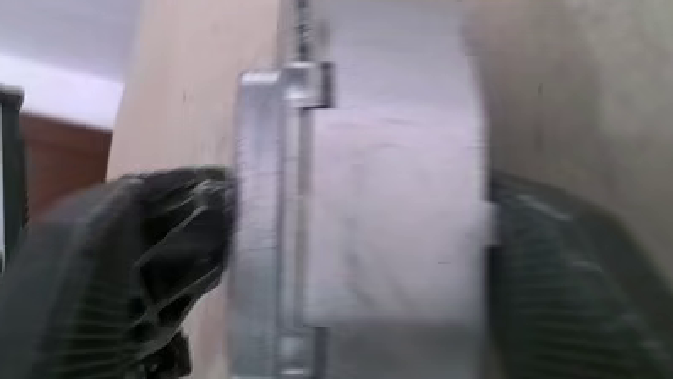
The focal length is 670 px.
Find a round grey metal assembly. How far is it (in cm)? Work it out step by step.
Position in the image: (355, 315)
Edges: (236, 236), (484, 249)
Apparent size = √((484 − 236)² + (249 − 236)²) = 248 px
Actual size ≈ 3.2 cm
Distance = focal length × actual size ÷ apparent size = 670 × 3.2 ÷ 248 = 8.6 cm
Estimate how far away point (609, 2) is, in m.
0.10
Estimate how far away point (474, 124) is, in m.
0.09
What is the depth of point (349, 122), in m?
0.09
